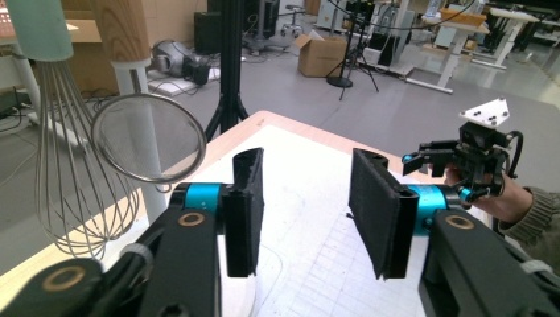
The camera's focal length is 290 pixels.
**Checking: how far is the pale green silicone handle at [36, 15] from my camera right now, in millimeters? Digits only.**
139

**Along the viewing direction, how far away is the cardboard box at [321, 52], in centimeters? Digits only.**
290

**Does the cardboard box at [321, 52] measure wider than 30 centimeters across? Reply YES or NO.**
YES

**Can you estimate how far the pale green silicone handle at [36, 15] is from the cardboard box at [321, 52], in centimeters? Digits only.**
299

